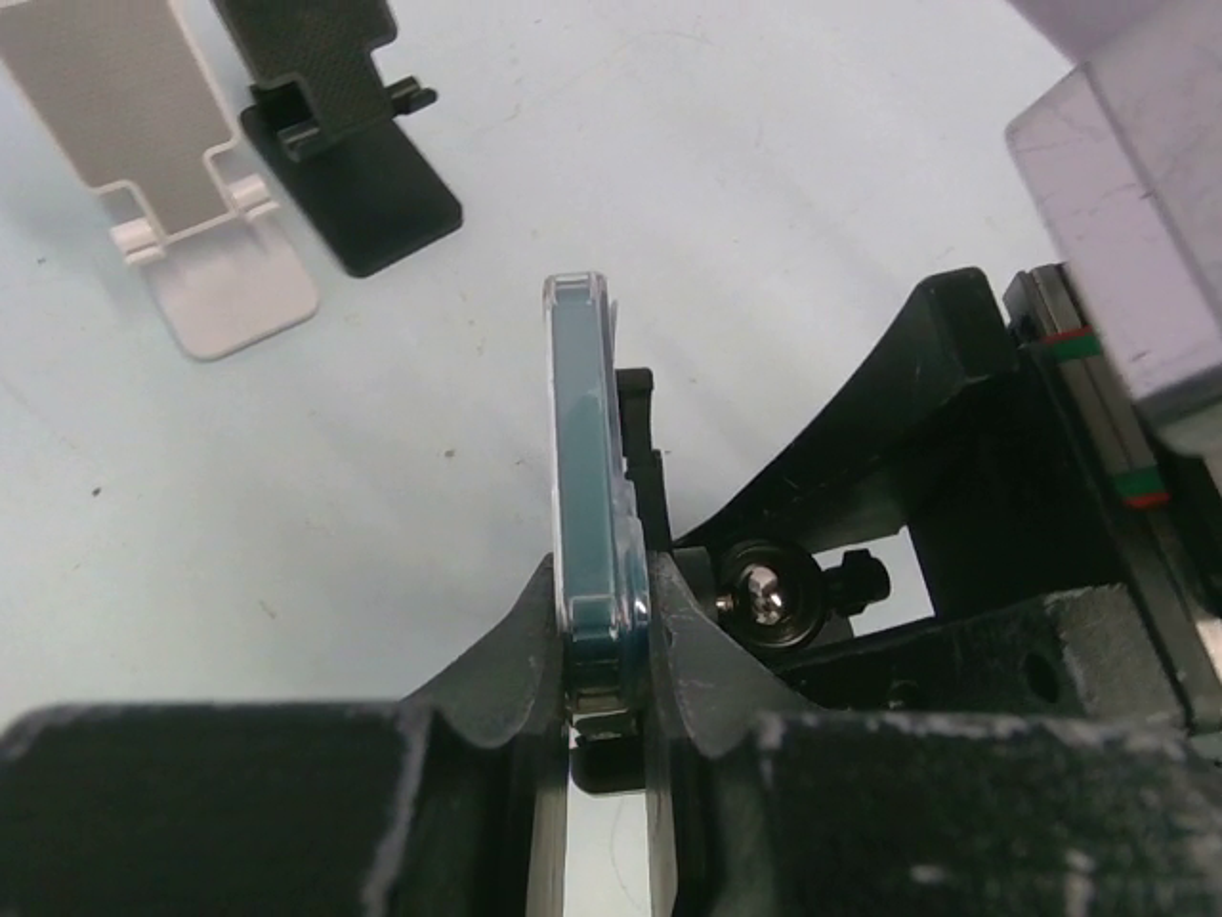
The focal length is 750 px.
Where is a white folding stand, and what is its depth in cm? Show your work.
Pixel: (111, 75)
Edge pixels: (96, 190), (232, 120)
Span in pixels = √((232 − 96)² + (190 − 120)²) = 153 px
Physical span ≈ 6.0 cm
Depth = focal length × physical span ÷ span in pixels = 750 × 6.0 ÷ 153 = 29.4 cm
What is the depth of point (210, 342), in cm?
34.7
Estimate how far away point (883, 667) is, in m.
0.147
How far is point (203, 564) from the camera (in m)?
0.321
